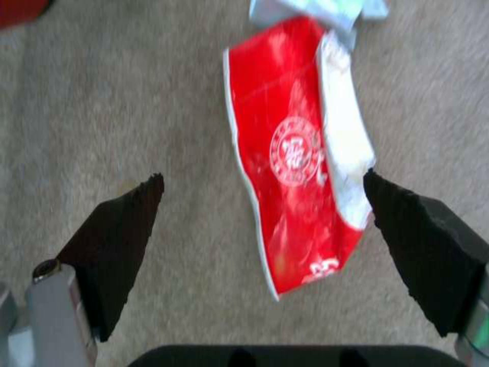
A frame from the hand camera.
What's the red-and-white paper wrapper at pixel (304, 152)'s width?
102 millimeters.
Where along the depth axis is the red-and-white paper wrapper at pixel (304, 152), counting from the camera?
183 millimeters.
